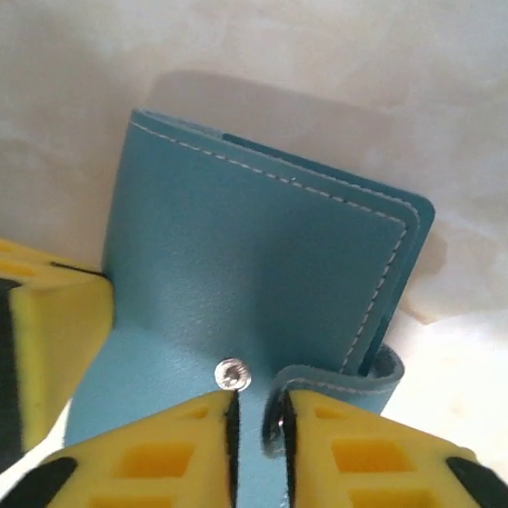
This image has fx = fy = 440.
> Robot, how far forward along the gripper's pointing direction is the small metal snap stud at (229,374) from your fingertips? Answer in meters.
Something like 0.01 meters.
